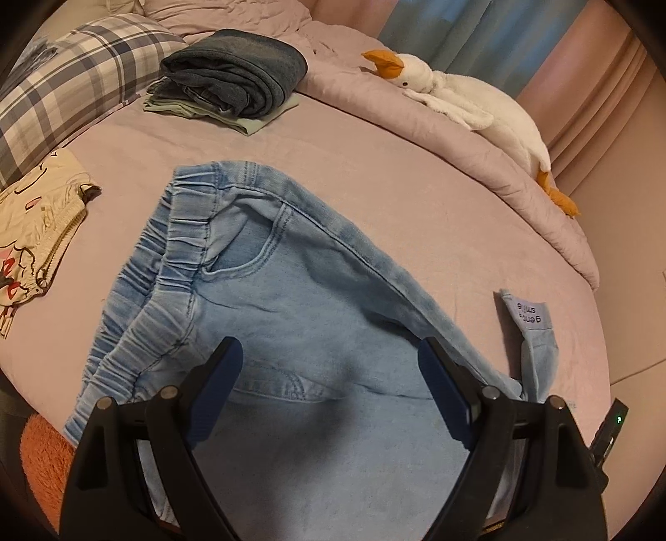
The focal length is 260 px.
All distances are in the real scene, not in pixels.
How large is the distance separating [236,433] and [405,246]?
0.26 m

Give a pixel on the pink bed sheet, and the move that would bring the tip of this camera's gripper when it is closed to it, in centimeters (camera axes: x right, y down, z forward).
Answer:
(374, 175), offset (6.2, -18.2, 23.4)

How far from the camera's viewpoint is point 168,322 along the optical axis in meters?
0.14

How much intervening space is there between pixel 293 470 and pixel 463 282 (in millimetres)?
292

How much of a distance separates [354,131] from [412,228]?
23.9 centimetres

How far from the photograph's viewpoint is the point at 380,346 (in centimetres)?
20.5

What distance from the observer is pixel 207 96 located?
267 millimetres

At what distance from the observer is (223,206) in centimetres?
16.4

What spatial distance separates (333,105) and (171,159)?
352mm

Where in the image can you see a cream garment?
[33, 232]

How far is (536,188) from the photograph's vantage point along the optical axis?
0.56 meters

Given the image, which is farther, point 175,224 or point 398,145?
point 398,145

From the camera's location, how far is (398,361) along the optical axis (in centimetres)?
20.5

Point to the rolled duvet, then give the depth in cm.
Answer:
(458, 141), 46.9 cm

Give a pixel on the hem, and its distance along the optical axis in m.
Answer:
(529, 316), 0.326 m

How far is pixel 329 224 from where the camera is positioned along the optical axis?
0.17 metres

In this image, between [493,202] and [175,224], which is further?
[493,202]

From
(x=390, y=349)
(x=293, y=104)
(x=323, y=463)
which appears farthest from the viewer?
(x=293, y=104)

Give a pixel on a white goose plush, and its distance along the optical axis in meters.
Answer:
(470, 99), 0.541 meters

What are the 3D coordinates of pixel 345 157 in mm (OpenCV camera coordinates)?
(17, -177, 365)

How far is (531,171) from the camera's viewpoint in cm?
60.2

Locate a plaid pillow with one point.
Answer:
(75, 83)

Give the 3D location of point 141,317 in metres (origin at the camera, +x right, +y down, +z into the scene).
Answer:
(-0.123, 0.029, 0.128)
